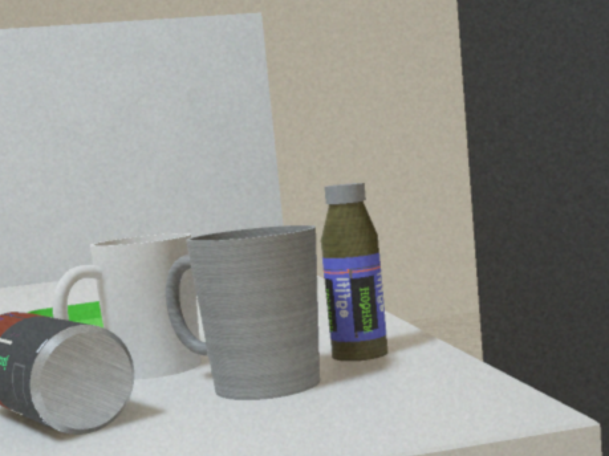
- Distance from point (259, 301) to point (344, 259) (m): 0.11
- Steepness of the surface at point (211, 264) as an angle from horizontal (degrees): 86
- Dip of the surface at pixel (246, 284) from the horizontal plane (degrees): 86
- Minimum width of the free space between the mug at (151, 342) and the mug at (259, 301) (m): 0.02
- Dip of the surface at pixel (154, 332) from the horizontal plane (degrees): 88
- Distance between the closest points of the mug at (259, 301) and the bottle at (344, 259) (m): 0.03
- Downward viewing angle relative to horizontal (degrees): 4
